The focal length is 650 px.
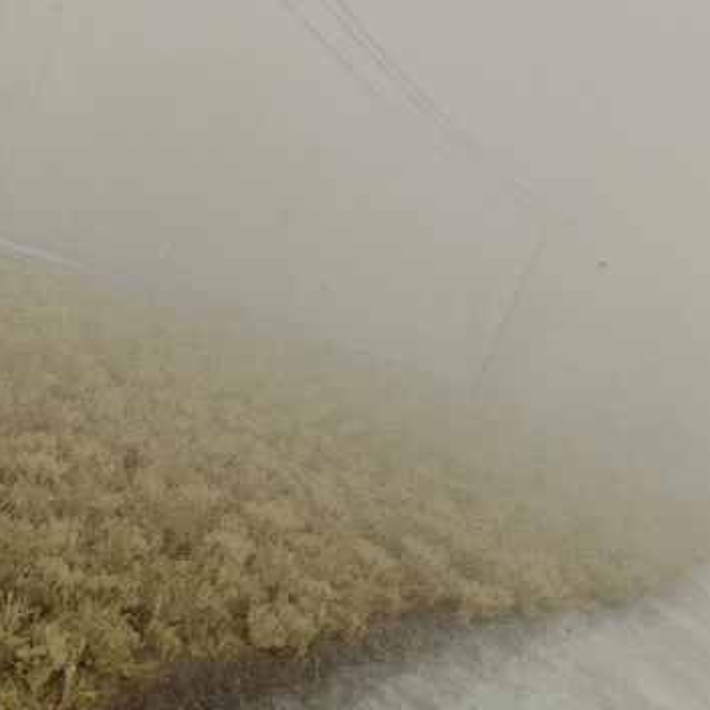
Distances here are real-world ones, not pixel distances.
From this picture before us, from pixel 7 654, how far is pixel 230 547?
2.94 meters

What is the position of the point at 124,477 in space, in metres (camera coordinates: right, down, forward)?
(-3.34, 1.75, 8.83)

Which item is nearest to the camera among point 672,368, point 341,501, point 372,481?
point 341,501

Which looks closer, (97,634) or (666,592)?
(97,634)

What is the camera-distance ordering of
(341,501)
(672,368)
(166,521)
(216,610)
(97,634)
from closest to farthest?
1. (97,634)
2. (216,610)
3. (166,521)
4. (341,501)
5. (672,368)

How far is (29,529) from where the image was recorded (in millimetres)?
5380

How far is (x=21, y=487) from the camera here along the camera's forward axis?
6659mm

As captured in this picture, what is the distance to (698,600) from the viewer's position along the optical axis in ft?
57.9

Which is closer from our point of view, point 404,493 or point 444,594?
point 444,594

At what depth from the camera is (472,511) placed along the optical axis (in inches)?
556

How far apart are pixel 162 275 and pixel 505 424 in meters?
21.7

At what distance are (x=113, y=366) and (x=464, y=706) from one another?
859 cm

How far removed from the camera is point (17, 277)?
56.7 feet

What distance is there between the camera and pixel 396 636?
8.33 m

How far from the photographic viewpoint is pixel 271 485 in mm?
10494

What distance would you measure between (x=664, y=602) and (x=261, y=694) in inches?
497

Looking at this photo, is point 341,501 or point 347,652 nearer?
point 347,652

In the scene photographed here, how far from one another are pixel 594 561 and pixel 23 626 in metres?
12.2

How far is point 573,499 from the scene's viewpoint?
20358 millimetres
